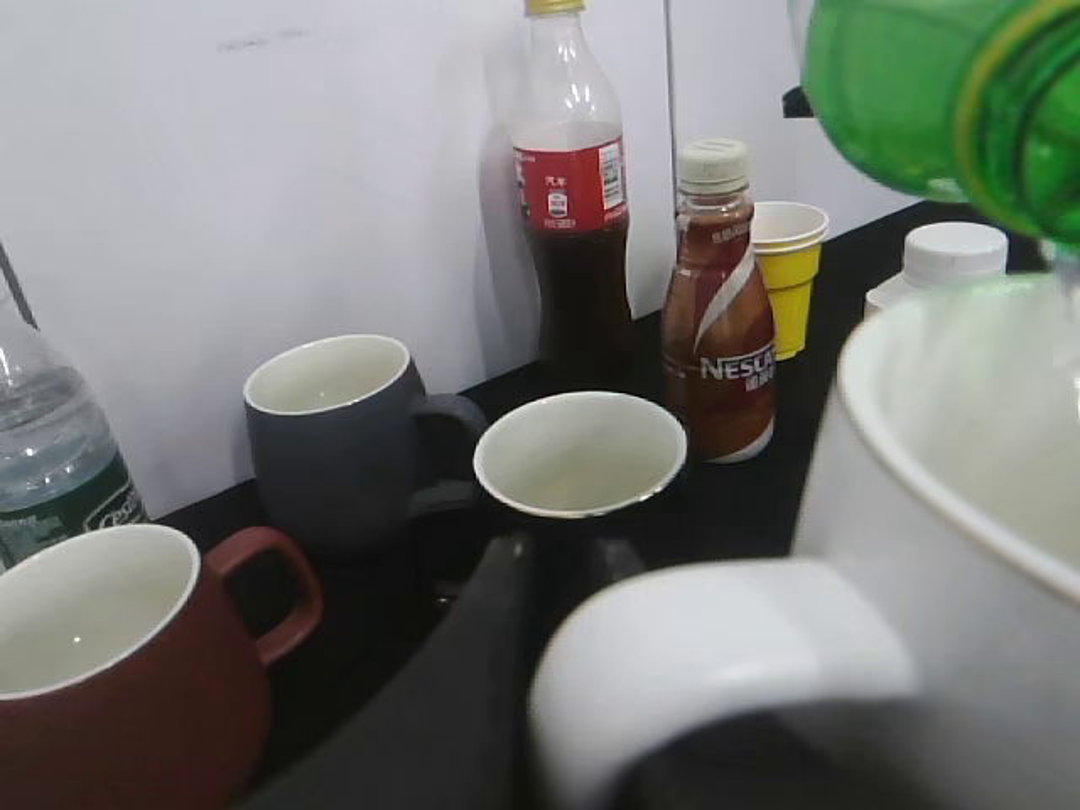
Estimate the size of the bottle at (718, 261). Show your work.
Real span: about 15.5 cm
Endpoints: (718, 140), (718, 461)
Span in pixels = 461 - 140 = 321 px
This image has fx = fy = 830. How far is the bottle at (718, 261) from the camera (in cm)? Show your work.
Distance = focal length * real span / span in pixels = 830 * 15.5 / 321 = 40.1 cm
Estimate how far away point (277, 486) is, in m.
0.371
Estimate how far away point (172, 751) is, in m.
0.252
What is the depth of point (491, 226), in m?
0.481
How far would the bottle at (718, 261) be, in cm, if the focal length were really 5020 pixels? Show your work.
Distance = focal length * real span / span in pixels = 5020 * 15.5 / 321 = 242.4 cm
